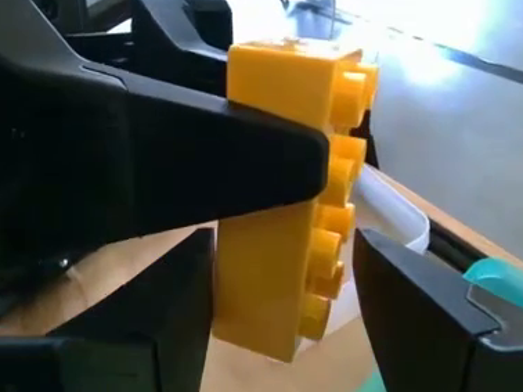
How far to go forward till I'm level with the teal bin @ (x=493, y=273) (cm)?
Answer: 21.8 centimetres
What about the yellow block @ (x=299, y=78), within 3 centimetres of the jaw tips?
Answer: no
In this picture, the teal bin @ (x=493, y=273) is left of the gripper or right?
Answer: right
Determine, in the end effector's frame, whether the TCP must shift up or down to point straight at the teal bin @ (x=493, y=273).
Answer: down
